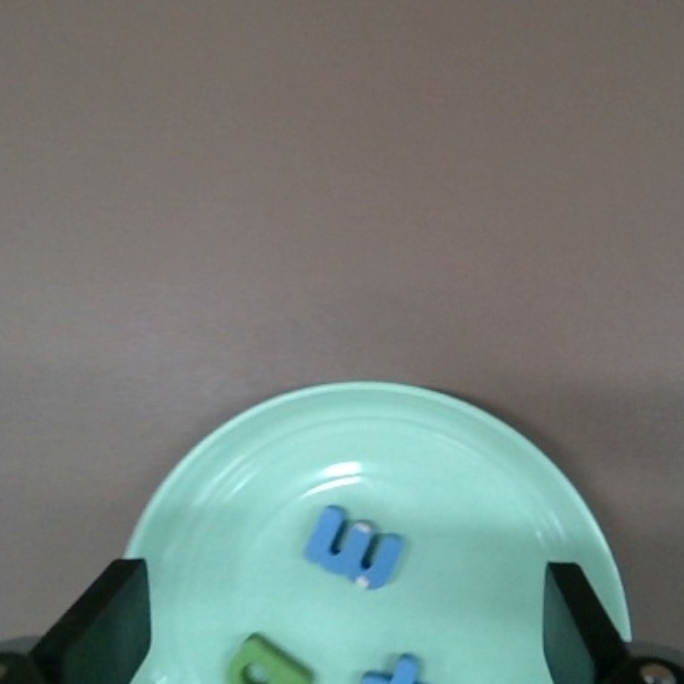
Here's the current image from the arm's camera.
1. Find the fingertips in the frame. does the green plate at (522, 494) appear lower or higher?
Higher.
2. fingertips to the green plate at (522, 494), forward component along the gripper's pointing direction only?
Around 4.0 in.
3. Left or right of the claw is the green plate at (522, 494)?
Right.
